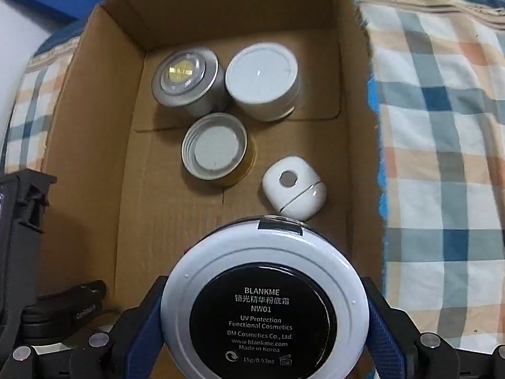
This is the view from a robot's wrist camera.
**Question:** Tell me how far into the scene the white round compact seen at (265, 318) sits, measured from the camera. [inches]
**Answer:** 3.5 inches, roughly.

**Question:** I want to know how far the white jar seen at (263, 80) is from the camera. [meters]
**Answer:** I'd say 0.235 meters.

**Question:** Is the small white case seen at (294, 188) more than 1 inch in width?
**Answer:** yes

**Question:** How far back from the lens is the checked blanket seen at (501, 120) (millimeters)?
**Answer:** 222 millimeters from the camera.

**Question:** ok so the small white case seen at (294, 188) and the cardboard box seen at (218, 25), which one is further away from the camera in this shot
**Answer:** The cardboard box is further.

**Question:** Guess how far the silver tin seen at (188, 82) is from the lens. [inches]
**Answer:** That's 9.3 inches.

